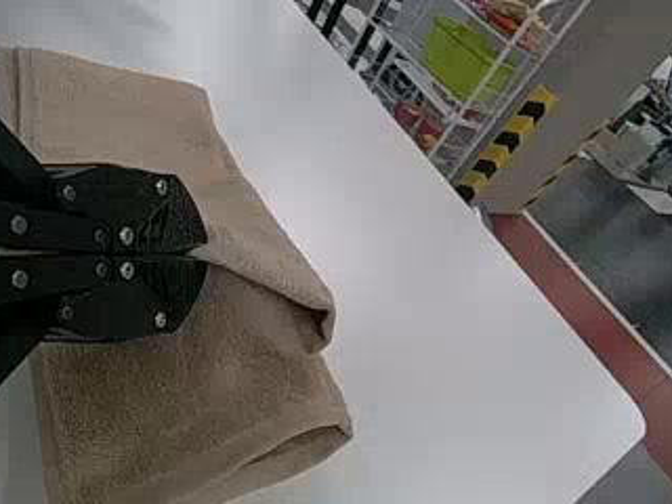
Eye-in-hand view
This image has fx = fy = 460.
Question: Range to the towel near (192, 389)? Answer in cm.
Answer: 26.4 cm

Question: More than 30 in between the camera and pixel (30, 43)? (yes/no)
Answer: no

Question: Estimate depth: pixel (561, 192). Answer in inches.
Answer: 167.5 in

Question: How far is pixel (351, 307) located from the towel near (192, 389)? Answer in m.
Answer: 0.177 m

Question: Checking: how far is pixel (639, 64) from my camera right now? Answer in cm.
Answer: 237.0 cm

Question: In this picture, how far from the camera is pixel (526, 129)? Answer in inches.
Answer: 91.9 in

